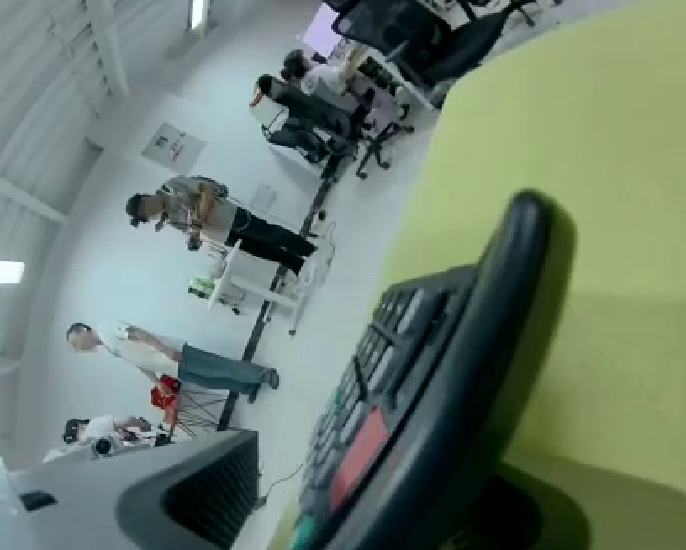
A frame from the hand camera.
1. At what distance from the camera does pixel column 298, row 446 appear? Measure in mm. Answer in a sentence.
The estimated depth of pixel column 298, row 446 from the camera is 1405 mm.
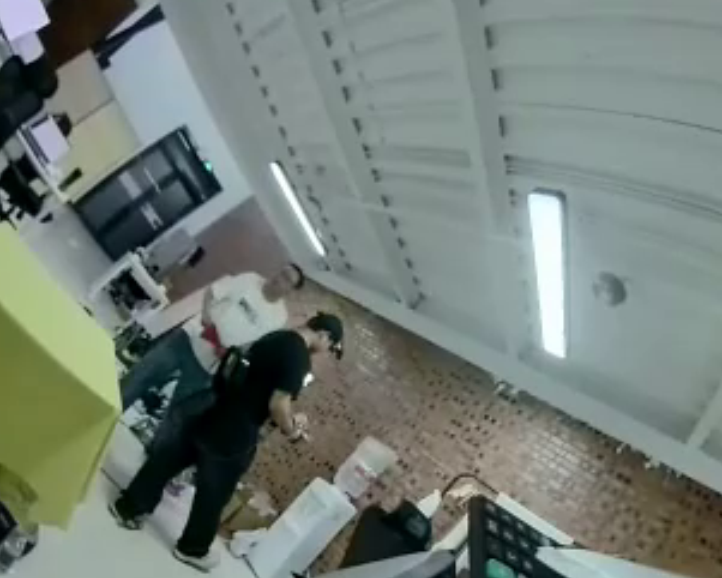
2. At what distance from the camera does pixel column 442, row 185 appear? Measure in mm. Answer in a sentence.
The estimated depth of pixel column 442, row 185 from the camera is 2722 mm.
